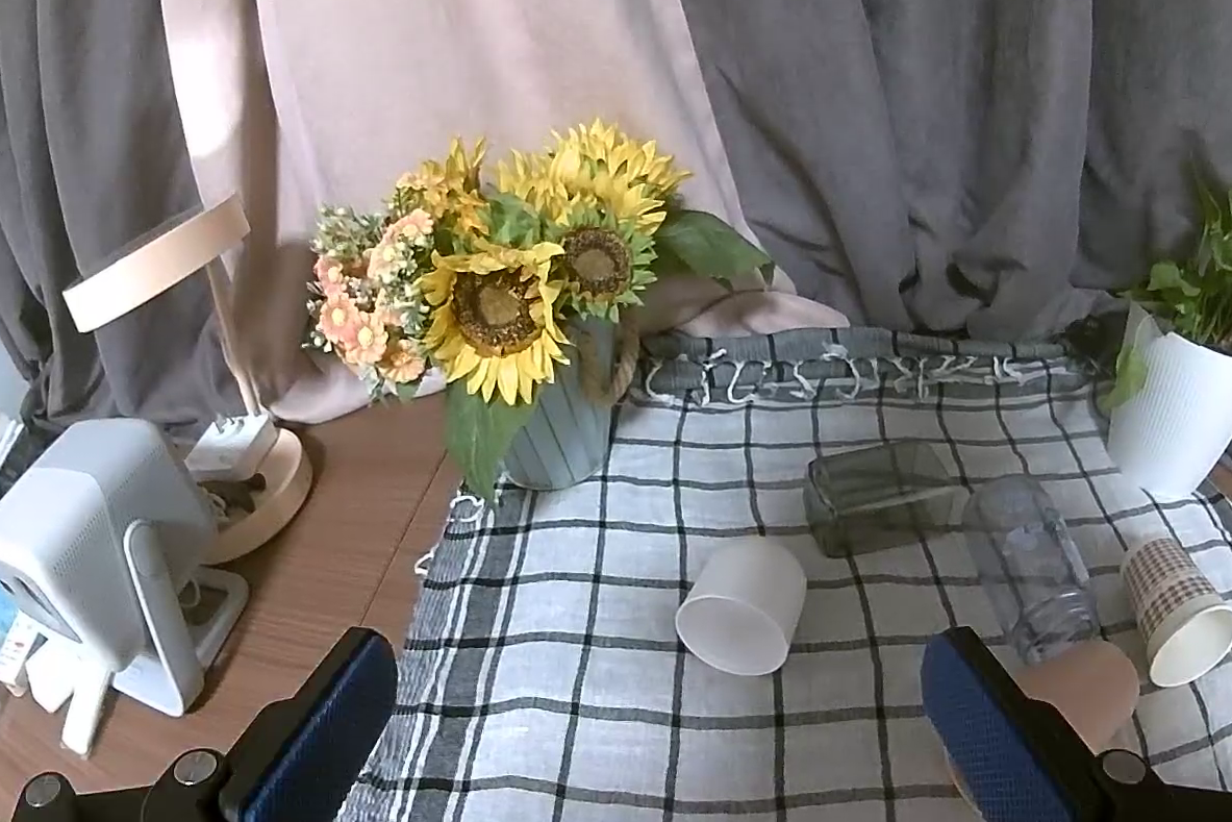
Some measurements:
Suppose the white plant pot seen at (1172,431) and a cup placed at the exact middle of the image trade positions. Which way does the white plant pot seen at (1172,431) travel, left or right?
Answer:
left
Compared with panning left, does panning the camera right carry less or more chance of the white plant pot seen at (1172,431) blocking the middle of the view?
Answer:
more
